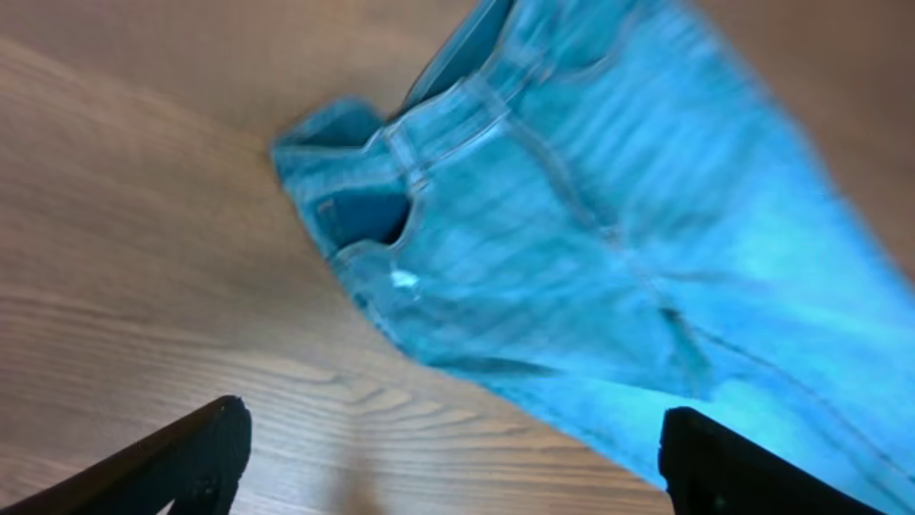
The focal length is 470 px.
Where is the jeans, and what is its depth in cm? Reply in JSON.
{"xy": [589, 233], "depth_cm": 40.1}
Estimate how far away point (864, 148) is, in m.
0.474
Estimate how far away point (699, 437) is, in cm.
8.1
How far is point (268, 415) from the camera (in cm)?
38.7
